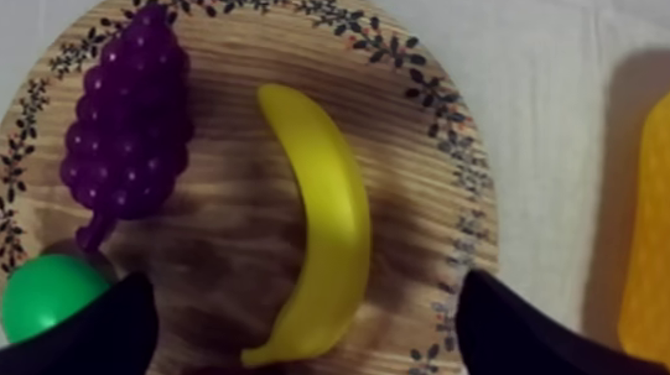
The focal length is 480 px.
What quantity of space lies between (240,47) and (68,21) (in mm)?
117

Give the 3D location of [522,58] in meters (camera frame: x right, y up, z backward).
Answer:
(0.109, 0.076, -0.260)

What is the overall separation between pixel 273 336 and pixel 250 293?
2.9 cm

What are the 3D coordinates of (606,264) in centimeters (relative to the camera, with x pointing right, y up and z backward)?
(16.7, -4.6, -26.0)

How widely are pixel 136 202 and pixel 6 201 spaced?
4.29 inches

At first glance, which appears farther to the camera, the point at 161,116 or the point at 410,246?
the point at 410,246

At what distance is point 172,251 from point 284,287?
64 mm

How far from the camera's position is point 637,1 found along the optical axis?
10.43 inches

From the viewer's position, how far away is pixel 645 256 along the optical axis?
22.7 cm

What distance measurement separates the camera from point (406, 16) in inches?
10.17

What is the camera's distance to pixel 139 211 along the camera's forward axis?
224mm

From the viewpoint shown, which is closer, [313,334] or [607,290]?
[313,334]

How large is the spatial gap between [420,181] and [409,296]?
2.40 inches

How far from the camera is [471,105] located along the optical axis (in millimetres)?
259

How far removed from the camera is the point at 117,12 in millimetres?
245

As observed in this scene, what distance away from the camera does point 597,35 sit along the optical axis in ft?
0.862

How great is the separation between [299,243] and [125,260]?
0.100 meters

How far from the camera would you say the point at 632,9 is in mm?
265

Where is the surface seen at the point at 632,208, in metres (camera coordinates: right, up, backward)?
(0.187, -0.012, -0.261)

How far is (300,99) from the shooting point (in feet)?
0.760
